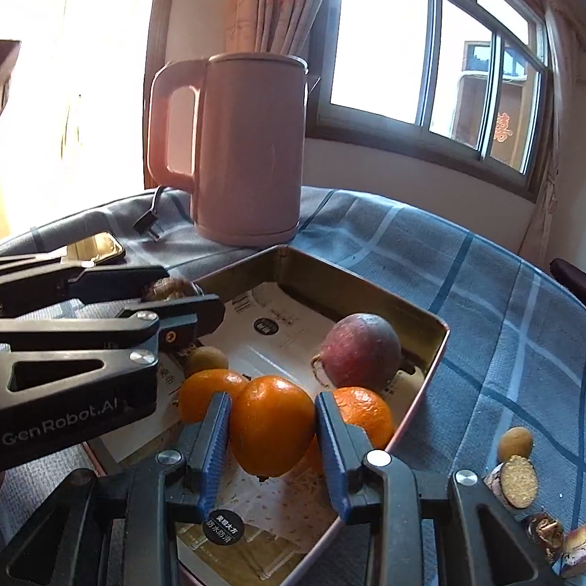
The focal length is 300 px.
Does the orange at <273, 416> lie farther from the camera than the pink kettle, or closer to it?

closer

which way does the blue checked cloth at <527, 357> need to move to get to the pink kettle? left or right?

left

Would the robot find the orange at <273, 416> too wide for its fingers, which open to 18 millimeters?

yep

